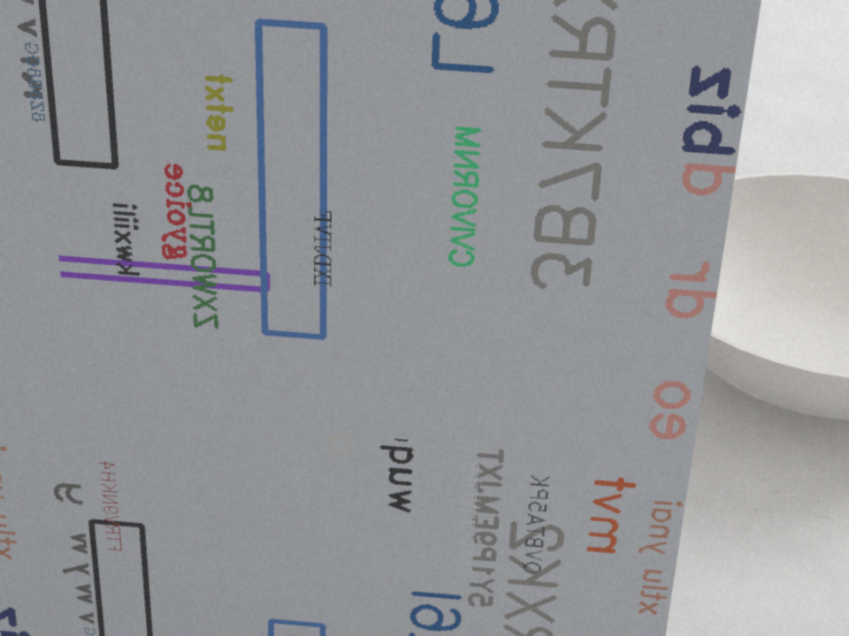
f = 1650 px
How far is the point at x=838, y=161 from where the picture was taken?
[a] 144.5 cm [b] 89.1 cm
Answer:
b
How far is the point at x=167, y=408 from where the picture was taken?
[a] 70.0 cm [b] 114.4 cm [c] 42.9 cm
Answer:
c
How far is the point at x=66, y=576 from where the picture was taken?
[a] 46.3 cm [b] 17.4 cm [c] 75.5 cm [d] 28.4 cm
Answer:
a
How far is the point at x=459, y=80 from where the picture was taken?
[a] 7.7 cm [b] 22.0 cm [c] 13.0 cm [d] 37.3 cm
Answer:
d
